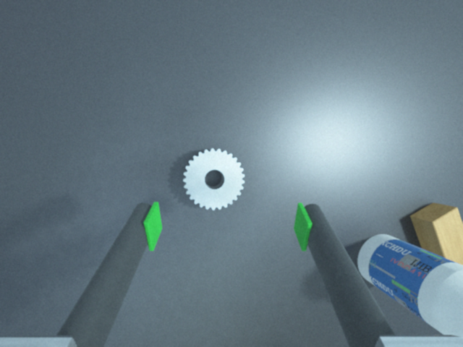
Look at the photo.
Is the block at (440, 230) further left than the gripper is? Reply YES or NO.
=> NO
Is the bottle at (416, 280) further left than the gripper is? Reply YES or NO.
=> NO
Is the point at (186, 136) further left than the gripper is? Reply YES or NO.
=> YES
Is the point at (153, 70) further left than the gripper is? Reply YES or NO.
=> YES
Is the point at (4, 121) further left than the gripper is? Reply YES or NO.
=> YES
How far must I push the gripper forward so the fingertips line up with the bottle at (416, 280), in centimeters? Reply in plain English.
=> The approach depth from the fingertips to the bottle at (416, 280) is about 2.8 cm.
